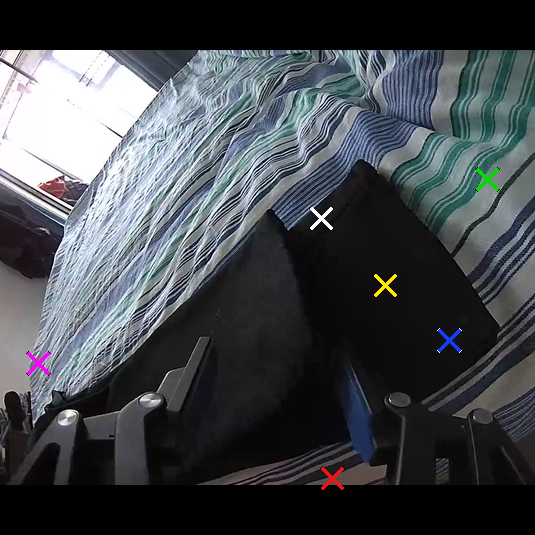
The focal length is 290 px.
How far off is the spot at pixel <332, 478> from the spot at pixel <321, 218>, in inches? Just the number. 5.7
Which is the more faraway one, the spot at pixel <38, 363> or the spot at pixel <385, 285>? spot at pixel <38, 363>
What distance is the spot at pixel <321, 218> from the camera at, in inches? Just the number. 6.5
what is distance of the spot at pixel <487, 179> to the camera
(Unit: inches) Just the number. 4.2
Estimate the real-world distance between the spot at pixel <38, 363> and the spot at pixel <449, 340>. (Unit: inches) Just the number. 50.3
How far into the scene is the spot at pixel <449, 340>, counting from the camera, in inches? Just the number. 4.0
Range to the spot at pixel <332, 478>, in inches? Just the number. 4.7
